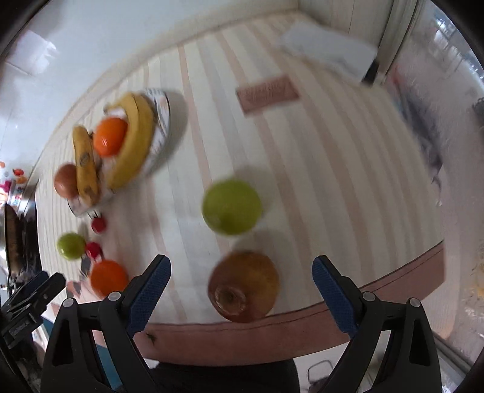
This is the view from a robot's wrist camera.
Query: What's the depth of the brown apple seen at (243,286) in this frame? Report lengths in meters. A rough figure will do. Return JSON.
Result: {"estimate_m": 0.14}
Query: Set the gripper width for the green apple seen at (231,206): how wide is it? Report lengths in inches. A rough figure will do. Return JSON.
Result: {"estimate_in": 2}
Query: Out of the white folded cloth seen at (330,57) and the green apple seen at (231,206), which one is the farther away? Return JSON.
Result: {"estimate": "white folded cloth"}
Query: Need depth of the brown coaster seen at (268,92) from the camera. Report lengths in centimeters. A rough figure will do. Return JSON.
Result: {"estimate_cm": 21}
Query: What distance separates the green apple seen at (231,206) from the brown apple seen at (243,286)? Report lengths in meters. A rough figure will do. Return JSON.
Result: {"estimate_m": 0.06}
